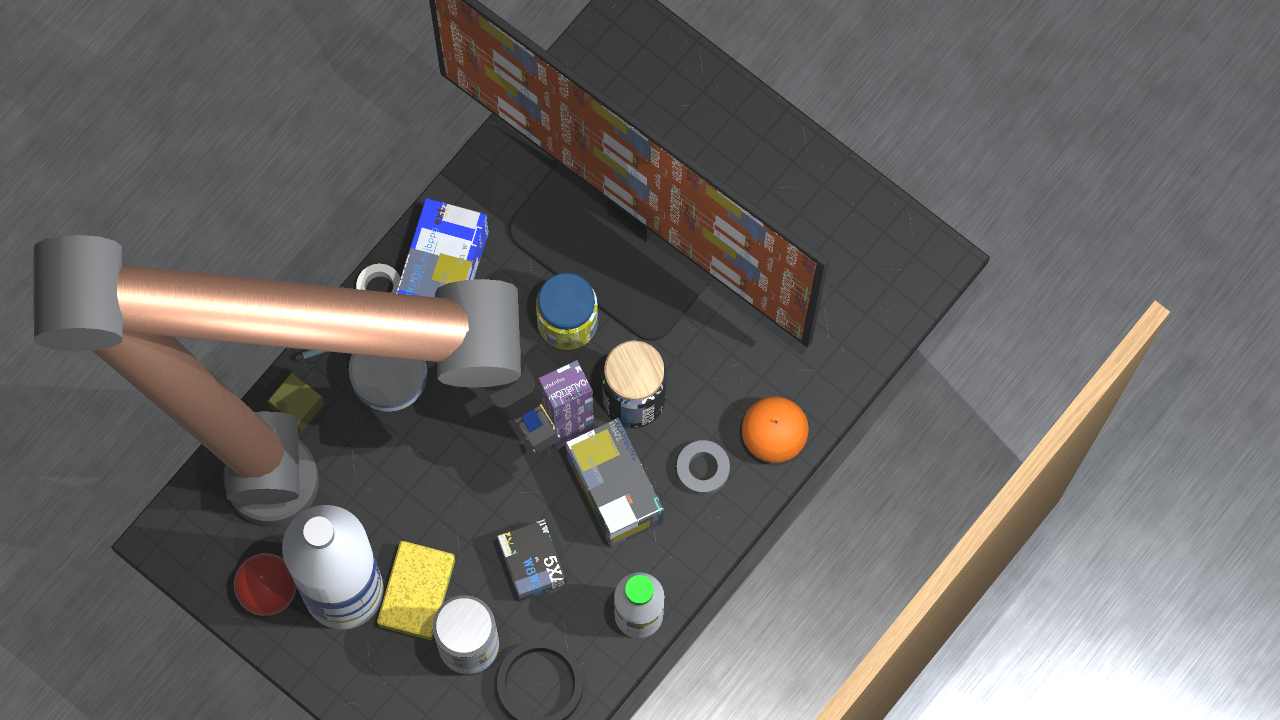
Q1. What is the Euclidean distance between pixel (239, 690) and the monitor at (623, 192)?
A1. 1.10 metres.

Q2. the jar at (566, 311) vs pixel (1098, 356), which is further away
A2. Pixel (1098, 356).

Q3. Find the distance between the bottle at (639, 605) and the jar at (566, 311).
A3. 0.34 metres.

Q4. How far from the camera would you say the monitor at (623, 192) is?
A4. 3.61 metres.

